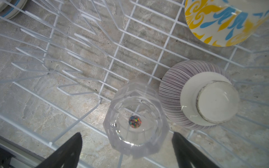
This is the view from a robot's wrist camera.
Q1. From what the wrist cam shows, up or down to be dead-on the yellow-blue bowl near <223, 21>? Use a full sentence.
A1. In the wrist camera image, pointing straight at the yellow-blue bowl near <223, 21> requires the gripper to move up.

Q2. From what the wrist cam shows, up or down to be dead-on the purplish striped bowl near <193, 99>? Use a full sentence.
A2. In the wrist camera image, pointing straight at the purplish striped bowl near <193, 99> requires the gripper to move up.

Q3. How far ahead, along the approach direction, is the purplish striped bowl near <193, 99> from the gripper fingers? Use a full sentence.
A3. The approach-axis offset between the TCP and the purplish striped bowl near <193, 99> is 0.036 m.

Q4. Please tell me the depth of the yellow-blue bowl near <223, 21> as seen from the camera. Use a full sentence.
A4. Relative to the camera, the yellow-blue bowl near <223, 21> sits at a depth of 0.129 m.

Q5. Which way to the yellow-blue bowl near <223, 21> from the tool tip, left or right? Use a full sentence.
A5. Compared with the jaws, the yellow-blue bowl near <223, 21> is off to the right.

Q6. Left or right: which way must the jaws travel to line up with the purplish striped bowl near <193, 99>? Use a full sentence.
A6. In this image, the purplish striped bowl near <193, 99> sits on the gripper's right.

